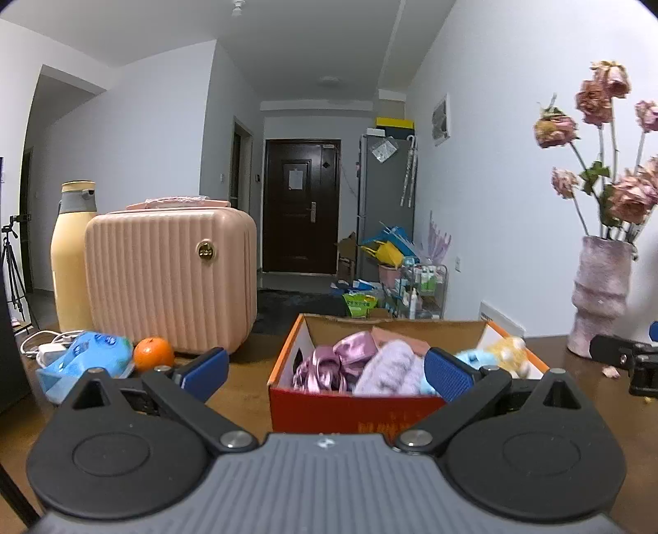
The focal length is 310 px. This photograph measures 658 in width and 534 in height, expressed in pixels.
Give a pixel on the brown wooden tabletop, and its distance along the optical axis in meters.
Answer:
(243, 394), 0.376 meters

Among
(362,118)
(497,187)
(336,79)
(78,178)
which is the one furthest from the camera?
(362,118)

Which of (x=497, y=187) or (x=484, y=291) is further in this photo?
(x=484, y=291)

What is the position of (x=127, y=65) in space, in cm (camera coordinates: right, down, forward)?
(-215.7, -225.6, 220.8)

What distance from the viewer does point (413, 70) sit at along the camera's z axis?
261.3 centimetres

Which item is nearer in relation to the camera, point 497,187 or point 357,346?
point 357,346

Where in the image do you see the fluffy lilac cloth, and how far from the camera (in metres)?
[391,370], 0.305 metres

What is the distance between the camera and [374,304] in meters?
2.647

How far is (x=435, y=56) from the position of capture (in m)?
1.964

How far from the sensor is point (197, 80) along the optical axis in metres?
2.272

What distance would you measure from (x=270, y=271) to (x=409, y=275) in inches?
126.79

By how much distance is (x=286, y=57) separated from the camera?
9.005 ft

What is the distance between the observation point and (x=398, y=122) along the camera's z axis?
2883 millimetres

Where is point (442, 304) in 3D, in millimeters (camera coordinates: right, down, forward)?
(800, 209, 2037)

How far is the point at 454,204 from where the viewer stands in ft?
6.187

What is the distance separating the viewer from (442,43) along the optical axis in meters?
1.771

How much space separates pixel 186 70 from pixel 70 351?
3009 mm

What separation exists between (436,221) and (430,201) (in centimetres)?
26.4

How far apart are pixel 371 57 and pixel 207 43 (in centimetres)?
171.0
